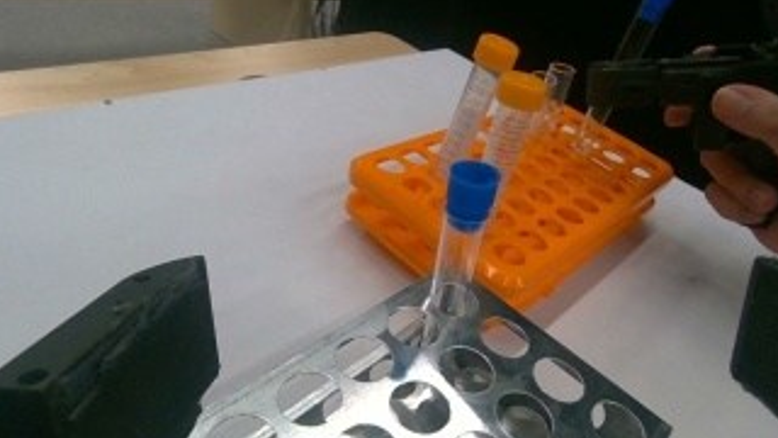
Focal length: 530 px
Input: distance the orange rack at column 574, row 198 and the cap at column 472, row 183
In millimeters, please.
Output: 193 mm
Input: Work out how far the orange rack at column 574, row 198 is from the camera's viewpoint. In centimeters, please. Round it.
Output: 33 cm
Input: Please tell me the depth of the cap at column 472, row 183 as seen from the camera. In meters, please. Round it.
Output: 0.16 m
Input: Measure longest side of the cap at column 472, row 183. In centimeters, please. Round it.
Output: 2 cm
